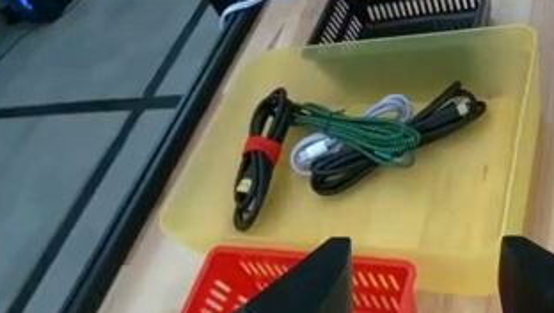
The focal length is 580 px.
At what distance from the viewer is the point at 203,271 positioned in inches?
15.66

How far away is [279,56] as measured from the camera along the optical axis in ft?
1.655

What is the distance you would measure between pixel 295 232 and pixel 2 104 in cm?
277.2

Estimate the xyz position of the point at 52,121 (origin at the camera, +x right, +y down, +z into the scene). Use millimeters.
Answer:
(-911, -142, 2580)

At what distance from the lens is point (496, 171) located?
1.292ft

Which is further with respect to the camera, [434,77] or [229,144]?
[229,144]

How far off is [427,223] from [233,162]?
0.570ft

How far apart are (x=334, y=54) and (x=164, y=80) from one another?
1.951 metres

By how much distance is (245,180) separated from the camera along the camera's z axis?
1.544 ft

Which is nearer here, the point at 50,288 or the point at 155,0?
the point at 50,288

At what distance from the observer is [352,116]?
19.10 inches

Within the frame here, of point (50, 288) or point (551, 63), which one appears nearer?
point (551, 63)

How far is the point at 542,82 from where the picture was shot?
0.423 m

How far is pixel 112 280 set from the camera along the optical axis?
1.702ft

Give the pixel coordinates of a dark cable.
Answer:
(341,173)

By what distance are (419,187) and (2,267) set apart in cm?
196.7

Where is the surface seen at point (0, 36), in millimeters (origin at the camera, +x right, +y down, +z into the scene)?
(-1499, -663, 3492)

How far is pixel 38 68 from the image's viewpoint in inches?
117.85
